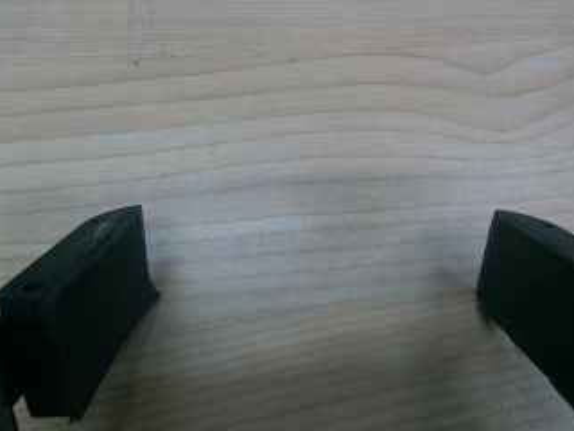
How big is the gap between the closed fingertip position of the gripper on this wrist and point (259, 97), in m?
0.051

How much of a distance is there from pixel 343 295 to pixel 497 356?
39 millimetres

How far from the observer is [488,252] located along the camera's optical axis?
8.3 cm

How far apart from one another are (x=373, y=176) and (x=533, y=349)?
0.194 feet

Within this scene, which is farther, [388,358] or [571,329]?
[388,358]

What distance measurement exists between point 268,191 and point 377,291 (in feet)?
0.133

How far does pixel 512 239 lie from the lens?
7.7cm

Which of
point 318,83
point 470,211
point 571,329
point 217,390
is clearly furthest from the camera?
point 318,83

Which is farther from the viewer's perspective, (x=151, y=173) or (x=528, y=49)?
(x=528, y=49)

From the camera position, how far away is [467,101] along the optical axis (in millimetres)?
129

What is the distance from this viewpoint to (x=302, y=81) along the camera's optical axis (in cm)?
13.1

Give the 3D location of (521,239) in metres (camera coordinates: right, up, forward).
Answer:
(0.044, -0.005, 0.074)

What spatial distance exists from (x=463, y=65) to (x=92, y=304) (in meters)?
0.136

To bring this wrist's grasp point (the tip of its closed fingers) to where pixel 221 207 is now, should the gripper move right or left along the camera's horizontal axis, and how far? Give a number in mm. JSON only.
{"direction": "left", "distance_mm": 25}

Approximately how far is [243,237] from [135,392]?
0.147 feet

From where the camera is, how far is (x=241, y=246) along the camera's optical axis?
0.104 metres

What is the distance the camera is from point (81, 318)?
65 millimetres

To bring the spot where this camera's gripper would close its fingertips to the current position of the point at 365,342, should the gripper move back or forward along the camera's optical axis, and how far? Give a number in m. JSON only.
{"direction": "back", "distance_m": 0.020}

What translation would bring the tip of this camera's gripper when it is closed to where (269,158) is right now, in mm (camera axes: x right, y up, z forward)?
(-12, 24, 3)

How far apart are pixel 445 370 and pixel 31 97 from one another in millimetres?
147

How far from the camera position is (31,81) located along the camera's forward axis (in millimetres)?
129

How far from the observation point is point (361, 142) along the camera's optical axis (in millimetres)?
120

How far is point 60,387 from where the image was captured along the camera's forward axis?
62 millimetres

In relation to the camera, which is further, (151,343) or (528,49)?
(528,49)

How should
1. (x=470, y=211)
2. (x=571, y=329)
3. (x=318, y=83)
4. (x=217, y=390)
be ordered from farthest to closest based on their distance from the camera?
(x=318, y=83) → (x=470, y=211) → (x=217, y=390) → (x=571, y=329)

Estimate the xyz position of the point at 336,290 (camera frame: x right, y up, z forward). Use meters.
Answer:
(0.012, -0.019, 0.100)

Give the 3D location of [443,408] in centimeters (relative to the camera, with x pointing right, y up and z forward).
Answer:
(3.5, -4.3, 8.8)
